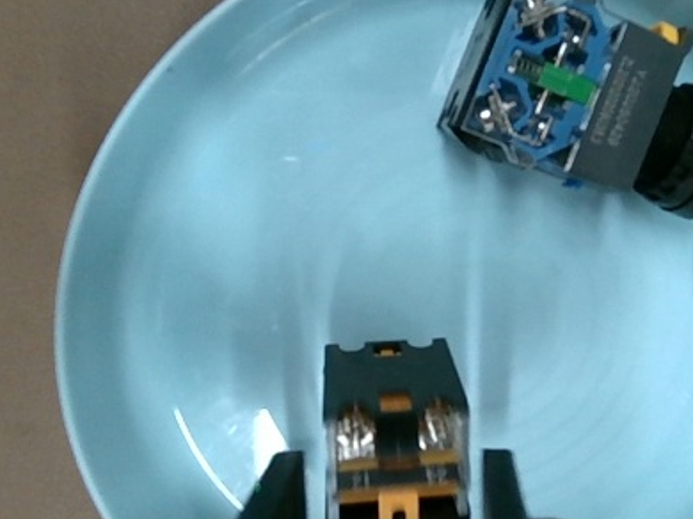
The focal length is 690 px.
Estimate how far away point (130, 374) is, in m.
0.16
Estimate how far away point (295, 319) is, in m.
0.17
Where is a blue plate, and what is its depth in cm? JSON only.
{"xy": [219, 239], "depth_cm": 15.9}
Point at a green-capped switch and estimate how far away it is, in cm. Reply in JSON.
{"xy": [629, 114], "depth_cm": 13.8}
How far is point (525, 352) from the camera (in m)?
0.18
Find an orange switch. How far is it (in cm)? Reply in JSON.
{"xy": [395, 461], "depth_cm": 14.2}
